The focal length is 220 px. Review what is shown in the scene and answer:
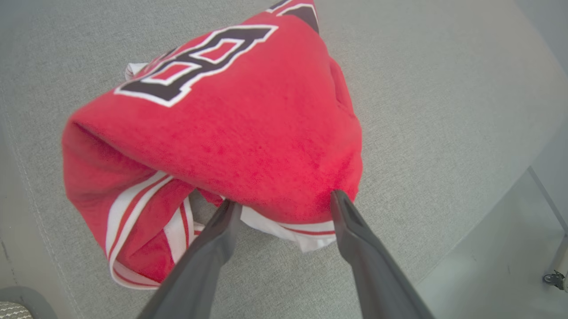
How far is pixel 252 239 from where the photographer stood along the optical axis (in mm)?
166

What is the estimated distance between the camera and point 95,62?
184 millimetres

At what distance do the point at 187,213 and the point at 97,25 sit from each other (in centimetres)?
20.1

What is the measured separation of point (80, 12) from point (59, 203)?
181mm

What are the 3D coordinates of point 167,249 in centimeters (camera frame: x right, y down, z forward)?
(-7.3, 5.8, 13.7)

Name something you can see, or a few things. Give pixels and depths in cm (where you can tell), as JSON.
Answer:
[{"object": "seat", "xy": [443, 89], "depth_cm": 26.5}, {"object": "clothing", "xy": [248, 145]}]

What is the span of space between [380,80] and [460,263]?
0.704 feet

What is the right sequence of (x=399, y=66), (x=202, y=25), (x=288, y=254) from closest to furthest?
1. (x=288, y=254)
2. (x=202, y=25)
3. (x=399, y=66)

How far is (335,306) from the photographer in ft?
0.556

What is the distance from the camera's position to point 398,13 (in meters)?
0.287

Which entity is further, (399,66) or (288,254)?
(399,66)

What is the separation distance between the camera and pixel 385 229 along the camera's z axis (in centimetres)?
19.7

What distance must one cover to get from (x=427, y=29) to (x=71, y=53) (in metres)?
0.404

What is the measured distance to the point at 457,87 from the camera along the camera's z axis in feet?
0.882

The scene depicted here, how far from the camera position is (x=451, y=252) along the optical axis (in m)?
0.221

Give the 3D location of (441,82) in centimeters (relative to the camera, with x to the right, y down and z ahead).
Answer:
(19.7, -9.4, 26.8)

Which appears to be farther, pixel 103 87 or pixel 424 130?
pixel 424 130

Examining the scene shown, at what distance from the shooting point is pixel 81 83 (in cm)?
17.8
